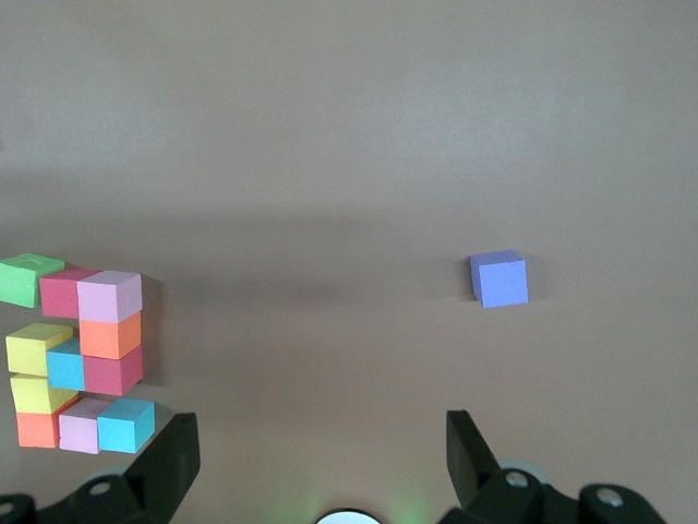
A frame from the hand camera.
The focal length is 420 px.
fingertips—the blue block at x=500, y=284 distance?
17.3 in
